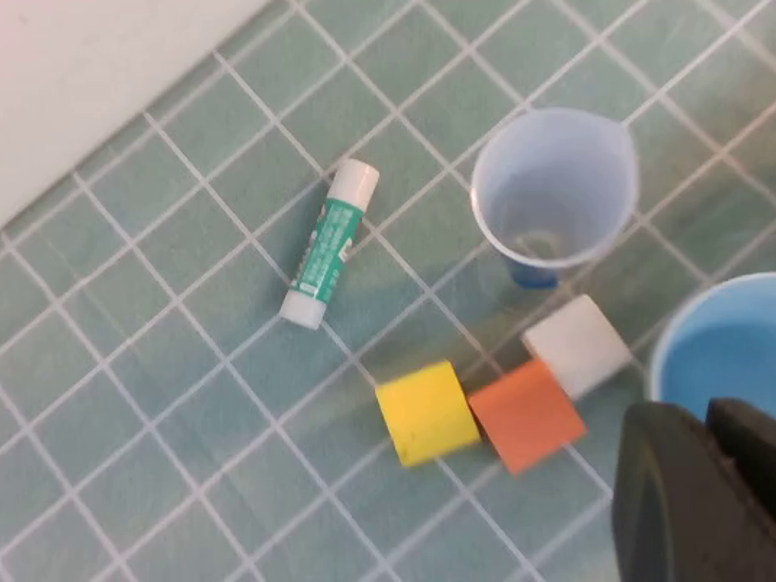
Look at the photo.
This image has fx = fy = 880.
If the light blue cup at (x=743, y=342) started tipping sideways toward the yellow block at (x=424, y=407), which side of the light blue cup, right or left as the camera sees it, would need a brace? Left
Would a coin placed midway between the white block at (x=578, y=343) and the yellow block at (x=424, y=407) be on the right of the yellow block at (x=424, y=407) in the photo? Yes
Which way would a fan aimed from the light blue cup at the white block at (x=578, y=343) push the air, right or left as seen by the camera? Left
